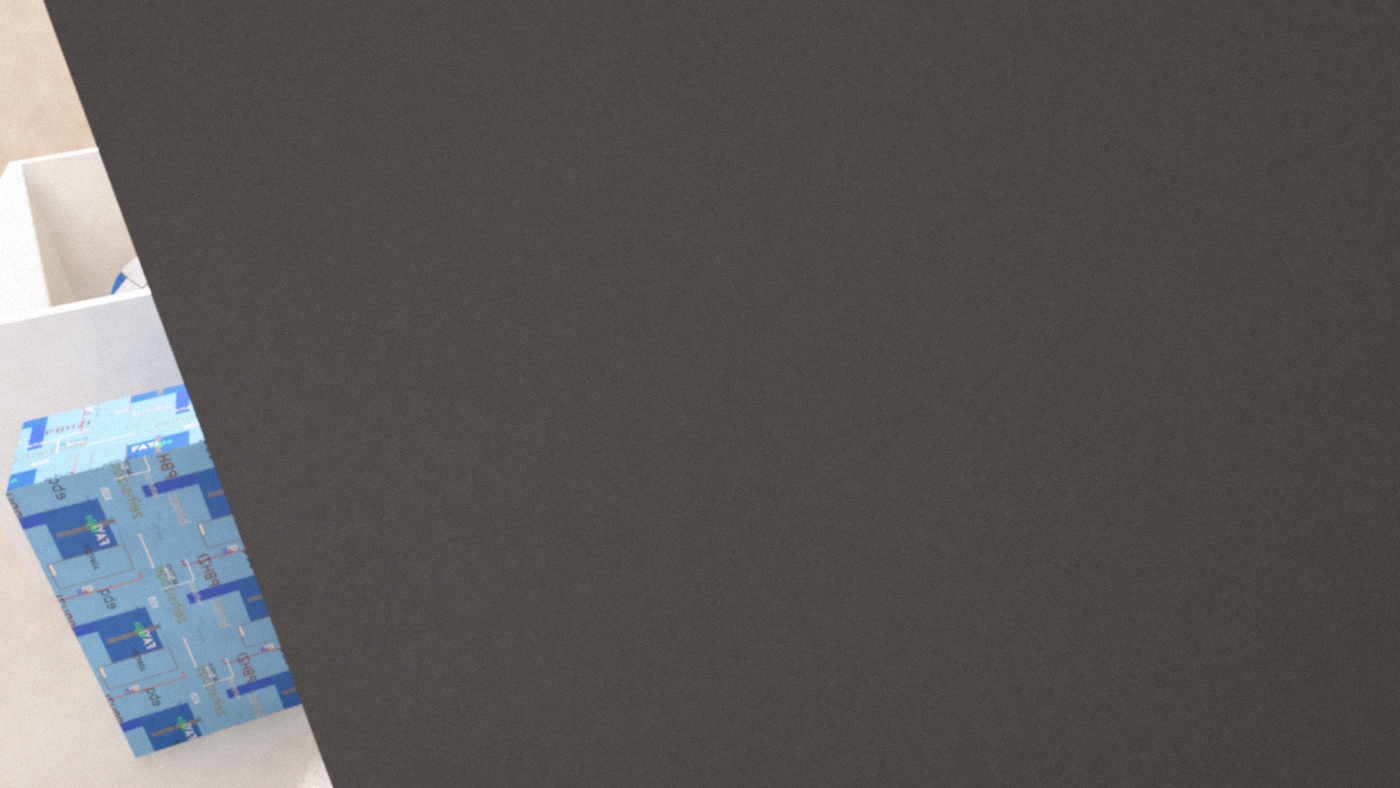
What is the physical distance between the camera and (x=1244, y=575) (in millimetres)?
263

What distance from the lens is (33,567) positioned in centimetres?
62.7

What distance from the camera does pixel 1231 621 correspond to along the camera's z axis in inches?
10.66

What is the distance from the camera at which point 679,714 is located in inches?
14.20

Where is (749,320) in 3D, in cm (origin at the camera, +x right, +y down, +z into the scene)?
(1.2, -1.8, 27.4)

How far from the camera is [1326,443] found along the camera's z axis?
0.24 meters

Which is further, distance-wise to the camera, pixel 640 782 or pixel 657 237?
pixel 640 782

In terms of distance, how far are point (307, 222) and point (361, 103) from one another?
4.4 cm

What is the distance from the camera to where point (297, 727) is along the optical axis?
1.777 feet

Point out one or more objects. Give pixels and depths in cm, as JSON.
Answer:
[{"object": "box", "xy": [149, 567], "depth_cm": 48.9}]

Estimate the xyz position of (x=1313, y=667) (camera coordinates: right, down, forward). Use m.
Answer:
(0.148, 0.066, 0.269)

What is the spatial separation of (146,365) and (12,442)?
8.0cm

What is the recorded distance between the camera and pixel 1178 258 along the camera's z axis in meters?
0.23

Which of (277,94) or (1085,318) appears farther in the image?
(277,94)

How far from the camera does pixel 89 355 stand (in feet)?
1.91

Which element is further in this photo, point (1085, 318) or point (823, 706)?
point (823, 706)

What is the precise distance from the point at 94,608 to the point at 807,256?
1.282 feet

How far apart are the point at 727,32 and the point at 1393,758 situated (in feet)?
0.78
